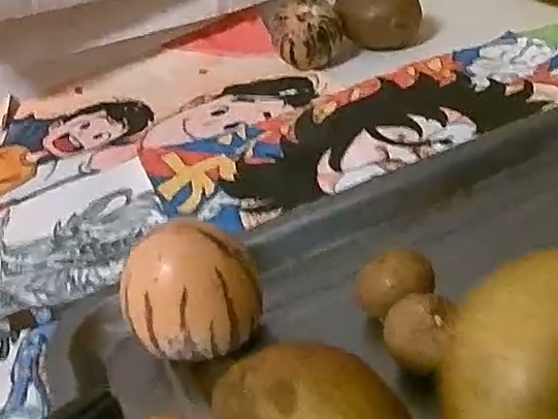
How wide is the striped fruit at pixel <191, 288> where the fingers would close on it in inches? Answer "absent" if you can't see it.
Maybe 2.0 in.
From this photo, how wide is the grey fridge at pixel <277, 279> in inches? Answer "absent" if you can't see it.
absent
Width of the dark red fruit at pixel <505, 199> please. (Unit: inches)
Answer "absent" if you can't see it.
absent
